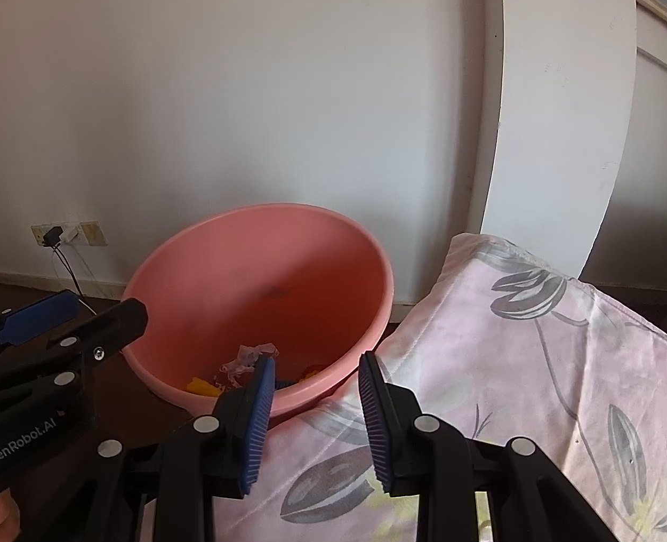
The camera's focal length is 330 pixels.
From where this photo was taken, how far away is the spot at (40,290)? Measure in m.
approx. 0.986 meters
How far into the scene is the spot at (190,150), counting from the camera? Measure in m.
approx. 0.627 meters
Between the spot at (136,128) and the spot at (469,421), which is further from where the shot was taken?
the spot at (136,128)
